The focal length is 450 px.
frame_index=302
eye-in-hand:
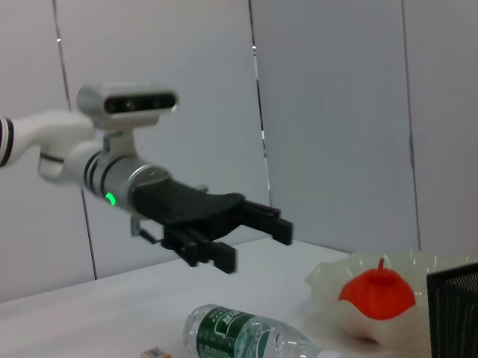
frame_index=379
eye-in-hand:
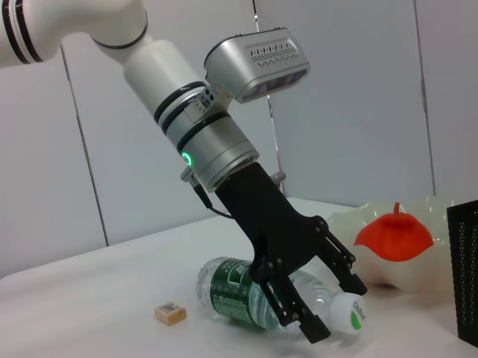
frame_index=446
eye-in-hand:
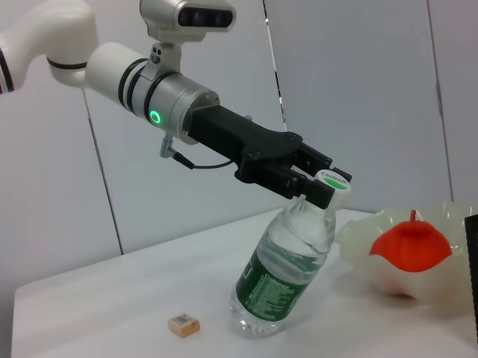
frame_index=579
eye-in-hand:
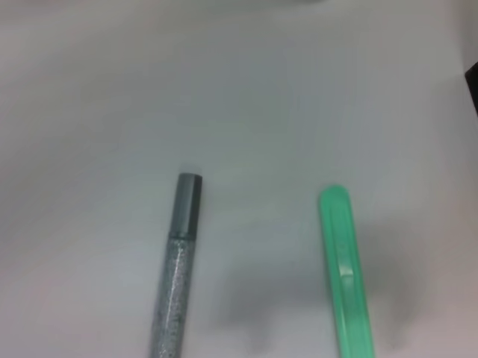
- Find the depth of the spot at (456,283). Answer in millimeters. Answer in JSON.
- {"estimate_mm": 222}
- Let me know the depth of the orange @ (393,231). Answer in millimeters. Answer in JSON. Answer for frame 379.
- {"estimate_mm": 484}
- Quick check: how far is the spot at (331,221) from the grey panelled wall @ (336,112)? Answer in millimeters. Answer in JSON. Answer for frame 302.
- {"estimate_mm": 211}
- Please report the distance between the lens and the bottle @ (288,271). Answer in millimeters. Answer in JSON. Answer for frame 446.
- {"estimate_mm": 397}
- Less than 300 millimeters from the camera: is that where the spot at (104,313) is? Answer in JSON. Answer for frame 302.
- {"estimate": false}
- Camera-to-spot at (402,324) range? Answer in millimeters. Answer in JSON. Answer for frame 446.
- {"estimate_mm": 422}
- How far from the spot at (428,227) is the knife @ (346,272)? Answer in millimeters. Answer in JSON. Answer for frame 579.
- {"estimate_mm": 49}
